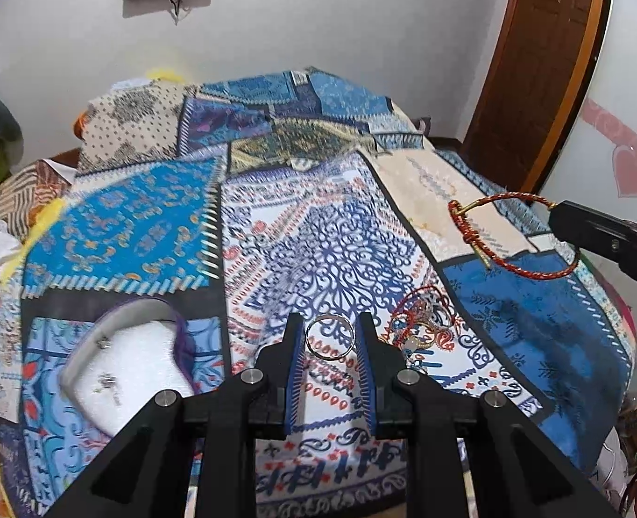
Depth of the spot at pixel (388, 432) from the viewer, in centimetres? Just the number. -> 6.8
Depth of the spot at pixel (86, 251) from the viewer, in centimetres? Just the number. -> 20.2
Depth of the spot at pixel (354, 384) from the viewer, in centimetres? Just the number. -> 14.2
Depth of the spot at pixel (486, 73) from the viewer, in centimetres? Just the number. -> 152.4
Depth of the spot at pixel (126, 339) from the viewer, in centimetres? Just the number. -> 15.6
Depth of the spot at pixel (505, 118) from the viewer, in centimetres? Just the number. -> 148.3
